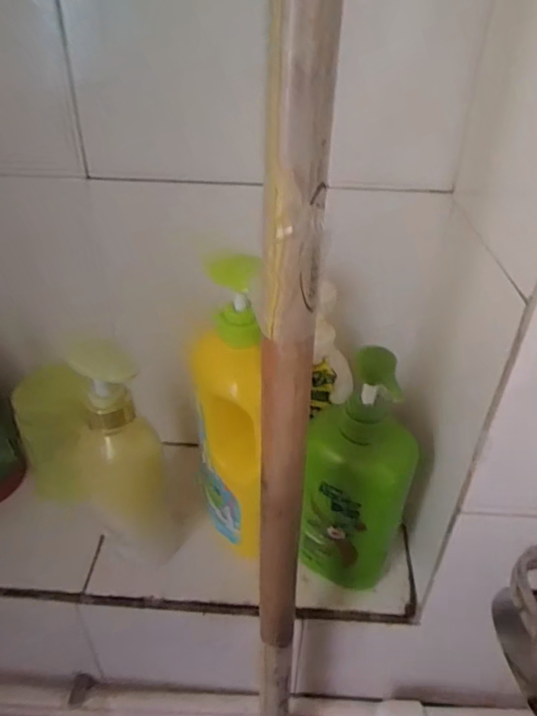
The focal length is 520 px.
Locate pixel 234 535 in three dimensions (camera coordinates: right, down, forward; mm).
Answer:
(-31, 164, 485)

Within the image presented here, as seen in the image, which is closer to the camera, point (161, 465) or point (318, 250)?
point (318, 250)

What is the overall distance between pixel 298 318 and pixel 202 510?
1.159 feet

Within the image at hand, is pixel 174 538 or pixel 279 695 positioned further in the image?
pixel 174 538

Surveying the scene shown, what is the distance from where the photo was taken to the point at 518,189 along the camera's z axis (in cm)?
33.6

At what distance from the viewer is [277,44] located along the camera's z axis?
17.2cm

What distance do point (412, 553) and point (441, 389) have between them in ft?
0.576

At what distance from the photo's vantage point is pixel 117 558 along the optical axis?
48.7 centimetres

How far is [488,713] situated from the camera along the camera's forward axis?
50.1cm

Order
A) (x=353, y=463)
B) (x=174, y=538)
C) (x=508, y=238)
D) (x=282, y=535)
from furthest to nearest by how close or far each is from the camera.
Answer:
(x=174, y=538), (x=353, y=463), (x=508, y=238), (x=282, y=535)

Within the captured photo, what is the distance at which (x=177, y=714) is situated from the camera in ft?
1.746

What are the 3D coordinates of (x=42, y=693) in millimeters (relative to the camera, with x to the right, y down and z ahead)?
(-217, 323, 505)

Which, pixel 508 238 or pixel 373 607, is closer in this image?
pixel 508 238

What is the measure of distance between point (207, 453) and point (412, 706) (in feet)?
0.959

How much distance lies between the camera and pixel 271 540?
309 mm

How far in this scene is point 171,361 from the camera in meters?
0.466

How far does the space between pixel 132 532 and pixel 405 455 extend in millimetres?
259

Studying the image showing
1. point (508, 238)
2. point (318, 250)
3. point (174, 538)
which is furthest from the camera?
point (174, 538)

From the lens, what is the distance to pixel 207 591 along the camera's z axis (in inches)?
19.04

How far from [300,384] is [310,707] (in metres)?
0.429

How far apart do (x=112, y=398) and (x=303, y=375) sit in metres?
0.196

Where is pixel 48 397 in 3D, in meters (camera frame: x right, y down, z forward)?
(-0.221, 0.040, 0.528)

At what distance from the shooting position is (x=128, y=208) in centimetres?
45.1
